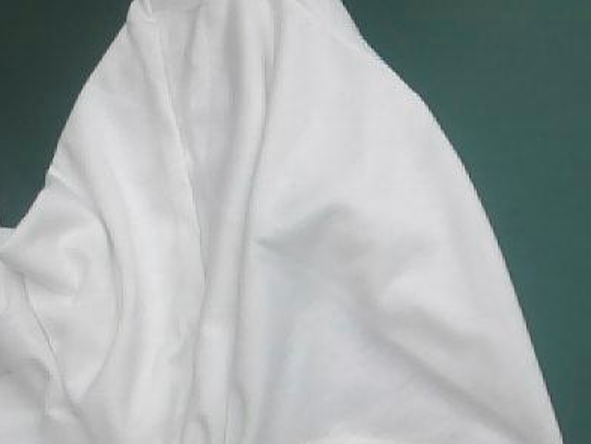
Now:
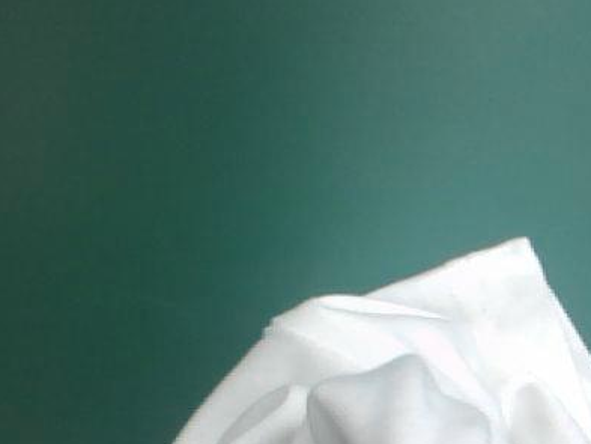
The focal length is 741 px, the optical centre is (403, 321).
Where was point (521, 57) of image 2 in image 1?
out of view
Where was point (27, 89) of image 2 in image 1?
out of view
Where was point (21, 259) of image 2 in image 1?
out of view
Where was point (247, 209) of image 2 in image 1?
out of view
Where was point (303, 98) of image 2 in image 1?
out of view
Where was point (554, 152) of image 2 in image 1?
out of view
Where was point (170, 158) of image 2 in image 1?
out of view
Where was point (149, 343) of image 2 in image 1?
out of view
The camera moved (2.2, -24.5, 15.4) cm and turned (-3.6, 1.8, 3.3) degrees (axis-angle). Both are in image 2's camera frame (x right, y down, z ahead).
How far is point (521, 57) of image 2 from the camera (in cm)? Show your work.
Same point in image 1: out of view, so can't triangulate
Estimated depth: about 22.5 cm
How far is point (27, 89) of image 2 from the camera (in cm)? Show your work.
Same point in image 1: out of view, so can't triangulate
Estimated depth: about 23.6 cm
